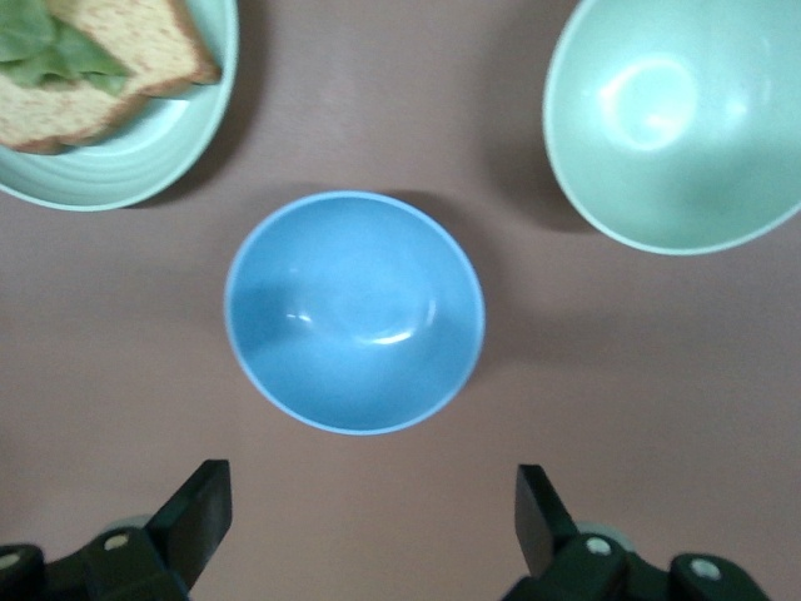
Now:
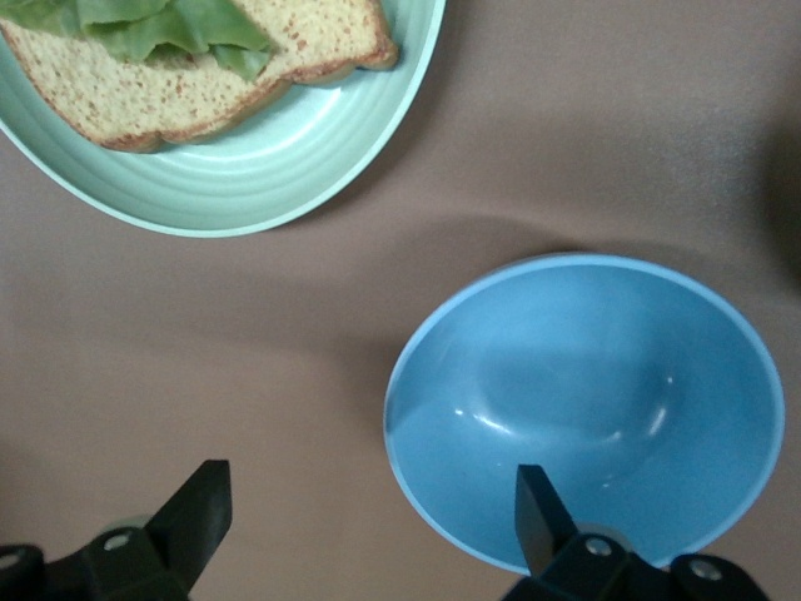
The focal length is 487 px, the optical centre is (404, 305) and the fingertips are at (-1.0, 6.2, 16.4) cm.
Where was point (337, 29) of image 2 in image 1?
[169, 58]
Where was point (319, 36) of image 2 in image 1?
[158, 63]
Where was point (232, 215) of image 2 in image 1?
[117, 194]
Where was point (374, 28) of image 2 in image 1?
[196, 56]
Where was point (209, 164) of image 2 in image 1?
[100, 160]
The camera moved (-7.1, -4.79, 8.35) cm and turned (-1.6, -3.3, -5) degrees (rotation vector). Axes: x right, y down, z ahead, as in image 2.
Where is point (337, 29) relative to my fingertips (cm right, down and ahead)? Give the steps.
In image 1: (169, 58)
Lens distortion: small
With the camera's turn undone = (169, 58) rotated by (1.6, 3.3, 5) degrees = (222, 29)
Shift in x = 222 - 337 = -115 px
Pixels from centre = 222 - 404 = -182 px
Depth = (focal length × move right - pixels from centre × move ahead) / shift = (487 × (-7.1) - (-182) × 8.35) / (-115) = (-3457.7 - (-1519.7)) / (-115) = -1938 / (-115) = 16.9 cm
Right of the camera = (x - centre x) × depth / focal length = (337 - 404) × 16.9 / 487 = -2.3 cm
Down from the camera = (y - centre y) × depth / focal length = (29 - 305) × 16.9 / 487 = -9.6 cm
From the fingertips = (right, down, depth) - fingertips = (-2.3, -9.6, 16.9) - (-1.0, 6.2, 16.4) = (-1.3, -15.8, 0.5) cm
Between the fingers? no
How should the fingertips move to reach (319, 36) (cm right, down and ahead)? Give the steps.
In image 1: (158, 63)
Lens distortion: small
With the camera's turn undone = (158, 63) rotated by (1.6, 3.3, 5) degrees = (211, 33)
Shift in x = 211 - 319 = -108 px
Pixels from centre = 211 - 404 = -193 px
Depth = (focal length × move right - pixels from centre × move ahead) / shift = (487 × (-7.1) - (-193) × 8.35) / (-108) = (-3457.7 - (-1611.55)) / (-108) = -1846.15 / (-108) = 17.1 cm
Right of the camera = (x - centre x) × depth / focal length = (319 - 404) × 17.1 / 487 = -3.0 cm
Down from the camera = (y - centre y) × depth / focal length = (36 - 305) × 17.1 / 487 = -9.4 cm
From the fingertips = (right, down, depth) - fingertips = (-3.0, -9.4, 17.1) - (-1.0, 6.2, 16.4) = (-2.0, -15.6, 0.7) cm
Between the fingers? no
